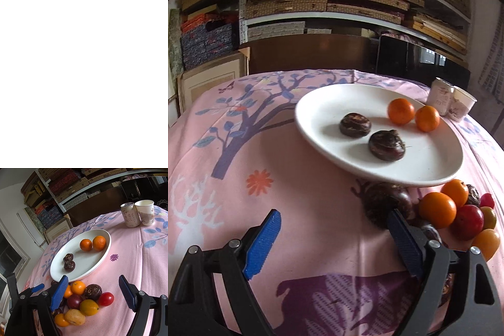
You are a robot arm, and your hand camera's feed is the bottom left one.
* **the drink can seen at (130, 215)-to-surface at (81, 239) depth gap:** 15.0 cm
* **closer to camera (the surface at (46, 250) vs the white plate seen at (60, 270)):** the white plate seen at (60, 270)
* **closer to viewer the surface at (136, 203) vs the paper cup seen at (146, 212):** the paper cup seen at (146, 212)
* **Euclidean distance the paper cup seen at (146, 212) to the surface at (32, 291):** 48.0 cm
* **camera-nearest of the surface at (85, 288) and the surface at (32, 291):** the surface at (85, 288)
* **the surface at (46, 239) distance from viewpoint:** 160.7 cm
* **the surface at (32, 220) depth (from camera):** 135.6 cm
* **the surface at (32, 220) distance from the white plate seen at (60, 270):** 155.3 cm
